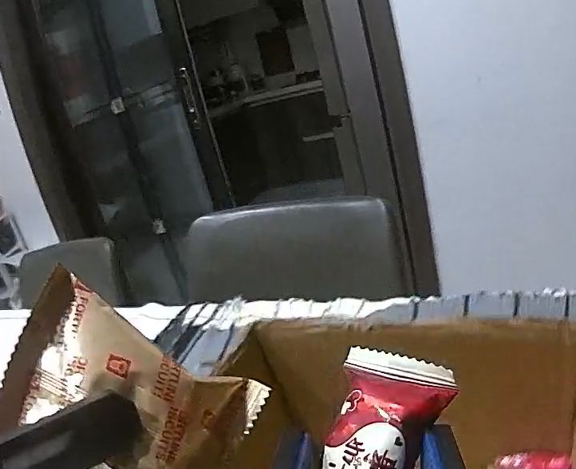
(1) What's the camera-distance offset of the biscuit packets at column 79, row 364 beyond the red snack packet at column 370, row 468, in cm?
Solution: 3.7 centimeters
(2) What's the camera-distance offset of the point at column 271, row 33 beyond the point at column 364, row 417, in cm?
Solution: 358.6 centimeters
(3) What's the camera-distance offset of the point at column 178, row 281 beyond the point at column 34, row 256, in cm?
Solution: 103.9 centimeters
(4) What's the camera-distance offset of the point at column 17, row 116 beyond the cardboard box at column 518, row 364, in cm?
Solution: 157.2 centimeters
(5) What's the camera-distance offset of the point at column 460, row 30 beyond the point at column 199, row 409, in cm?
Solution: 96.8 centimeters
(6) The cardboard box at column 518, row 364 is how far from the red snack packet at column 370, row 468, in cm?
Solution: 21.5 centimeters
